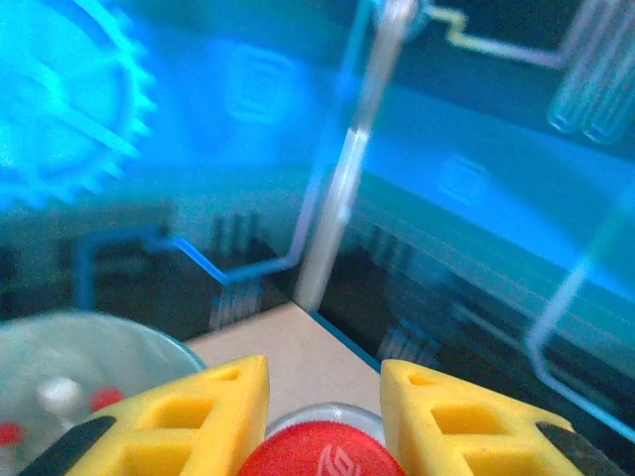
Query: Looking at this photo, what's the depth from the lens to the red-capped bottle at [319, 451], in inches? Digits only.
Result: 2.7
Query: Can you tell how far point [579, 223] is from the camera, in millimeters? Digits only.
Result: 619
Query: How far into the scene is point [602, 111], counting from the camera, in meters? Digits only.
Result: 0.574
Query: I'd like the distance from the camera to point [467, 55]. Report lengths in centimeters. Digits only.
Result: 68.9
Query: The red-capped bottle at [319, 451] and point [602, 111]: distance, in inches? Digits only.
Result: 27.6
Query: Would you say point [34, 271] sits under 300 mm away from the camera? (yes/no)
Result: no
